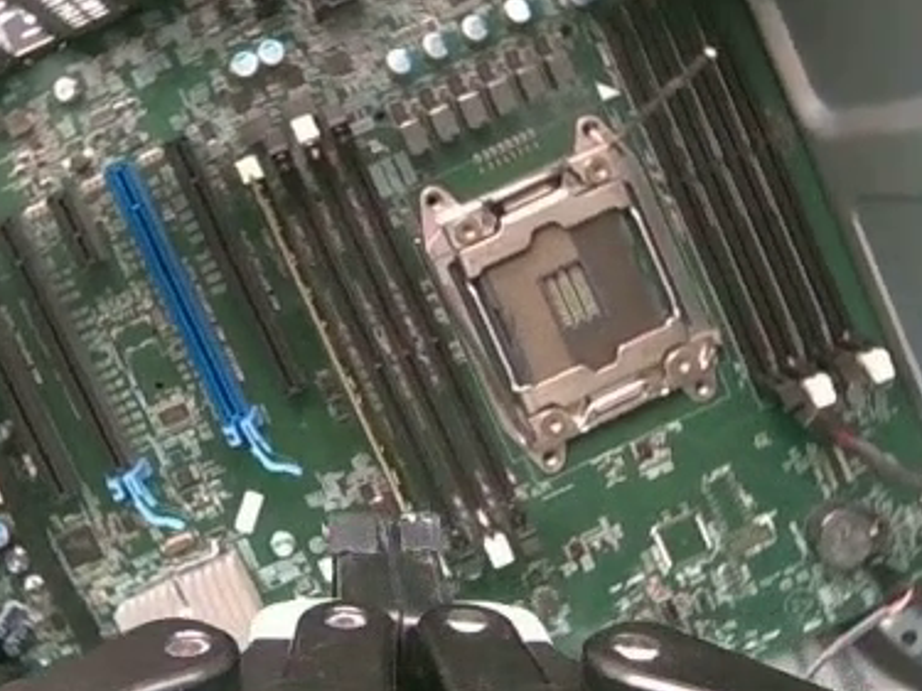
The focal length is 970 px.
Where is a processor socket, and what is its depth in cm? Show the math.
Location: (564, 284)
Edges: (520, 182), (626, 412)
Apparent size = √((626 - 520)² + (412 - 182)²) = 253 px
Physical size ≈ 8.4 cm
Depth = focal length · physical size / apparent size = 970 · 8.4 / 253 = 32.2 cm
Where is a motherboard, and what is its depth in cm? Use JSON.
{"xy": [429, 215], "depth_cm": 32.0}
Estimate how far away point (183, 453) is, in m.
0.323
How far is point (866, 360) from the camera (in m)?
0.311
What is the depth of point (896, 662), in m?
0.350
